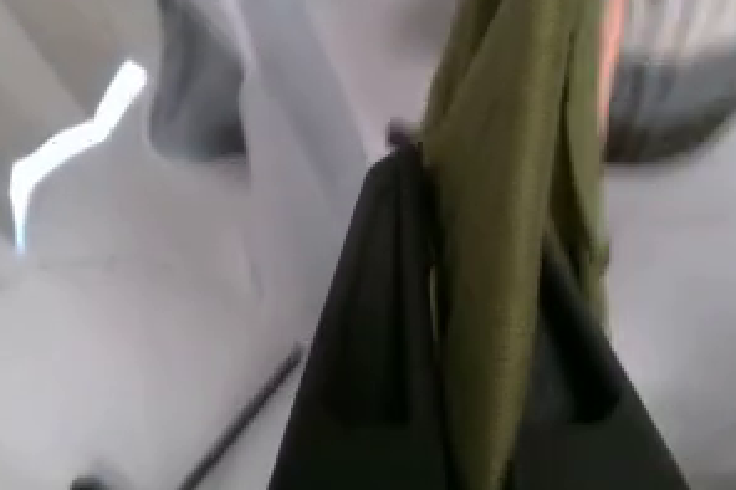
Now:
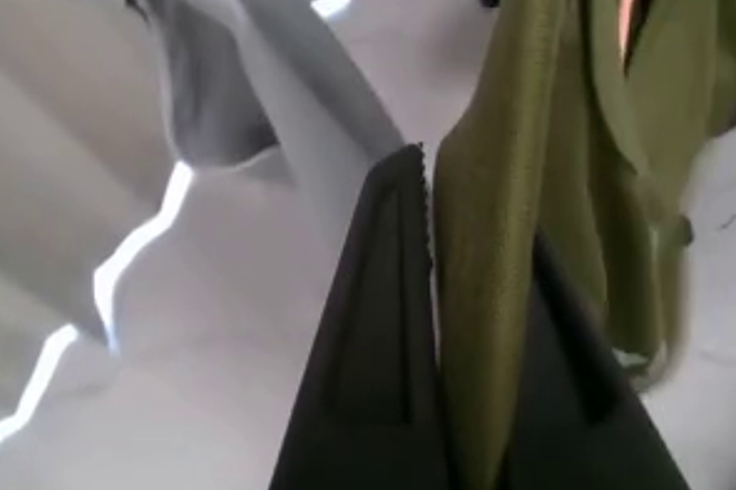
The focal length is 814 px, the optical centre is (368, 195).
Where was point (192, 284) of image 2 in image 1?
[114, 201]
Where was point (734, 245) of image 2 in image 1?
[643, 277]
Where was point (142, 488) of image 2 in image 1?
[27, 395]
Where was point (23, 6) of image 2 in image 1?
out of view
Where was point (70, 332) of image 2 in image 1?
out of view
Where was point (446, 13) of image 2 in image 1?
out of view
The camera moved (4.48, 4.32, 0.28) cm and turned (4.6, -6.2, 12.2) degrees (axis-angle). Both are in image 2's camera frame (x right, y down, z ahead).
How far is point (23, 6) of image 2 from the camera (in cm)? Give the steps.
In image 1: out of view, so can't triangulate
Depth ≈ 116.1 cm
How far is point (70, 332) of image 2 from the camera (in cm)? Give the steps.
In image 1: out of view, so can't triangulate
Depth ≈ 142.8 cm
